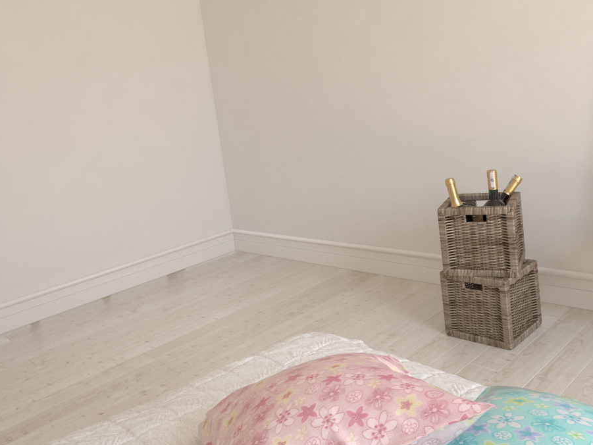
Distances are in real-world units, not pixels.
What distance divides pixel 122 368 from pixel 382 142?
1.66 m

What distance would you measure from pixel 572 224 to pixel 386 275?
1050 mm

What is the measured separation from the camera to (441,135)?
2773mm

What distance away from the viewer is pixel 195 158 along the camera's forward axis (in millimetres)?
3882

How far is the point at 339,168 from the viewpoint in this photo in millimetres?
3288

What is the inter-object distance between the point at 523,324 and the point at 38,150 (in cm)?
257

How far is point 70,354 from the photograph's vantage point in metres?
2.72

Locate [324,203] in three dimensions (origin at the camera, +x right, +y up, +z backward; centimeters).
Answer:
(16, 11, -345)

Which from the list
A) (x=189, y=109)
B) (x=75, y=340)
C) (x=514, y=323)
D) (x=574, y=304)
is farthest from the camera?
(x=189, y=109)

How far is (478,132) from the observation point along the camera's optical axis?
8.65 ft

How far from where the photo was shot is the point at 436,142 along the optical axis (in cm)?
280

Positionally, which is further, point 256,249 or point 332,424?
point 256,249

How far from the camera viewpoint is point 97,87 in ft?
11.0

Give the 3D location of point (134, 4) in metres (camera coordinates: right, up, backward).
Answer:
(-1.01, 1.35, -3.47)

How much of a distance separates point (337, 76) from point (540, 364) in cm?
175

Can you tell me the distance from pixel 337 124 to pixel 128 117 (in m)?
1.31

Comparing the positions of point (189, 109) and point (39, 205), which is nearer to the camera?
point (39, 205)

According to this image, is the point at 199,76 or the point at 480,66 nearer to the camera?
the point at 480,66

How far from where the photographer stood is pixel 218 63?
12.5ft

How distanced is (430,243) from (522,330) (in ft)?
2.49

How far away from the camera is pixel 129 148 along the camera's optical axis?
3.53 m

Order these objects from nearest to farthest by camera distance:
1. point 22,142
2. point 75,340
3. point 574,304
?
point 574,304 → point 75,340 → point 22,142

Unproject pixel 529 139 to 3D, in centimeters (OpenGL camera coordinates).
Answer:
(99, 35, -248)
